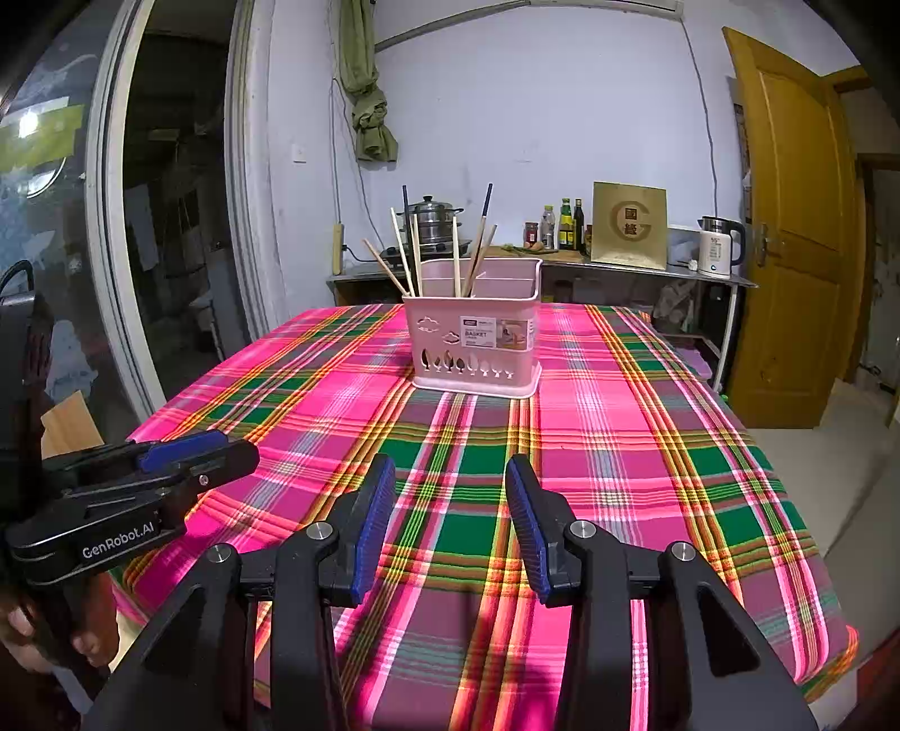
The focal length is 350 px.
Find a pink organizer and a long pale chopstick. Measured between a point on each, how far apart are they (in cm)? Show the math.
Pink organizer: pixel (476, 343), depth ≈ 36.7 cm
Long pale chopstick: pixel (410, 288), depth ≈ 39.3 cm
Gap across the image ≈ 10.0 cm
Depth gap = 39.3 - 36.7 = 2.6 cm
Total distance = √(gap across the image² + depth gap²) = √(10.0² + 2.6²) = 10.3 cm
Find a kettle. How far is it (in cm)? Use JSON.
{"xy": [717, 242], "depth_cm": 92.9}
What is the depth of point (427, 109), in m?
1.417
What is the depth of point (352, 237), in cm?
156.1
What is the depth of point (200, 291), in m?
2.426
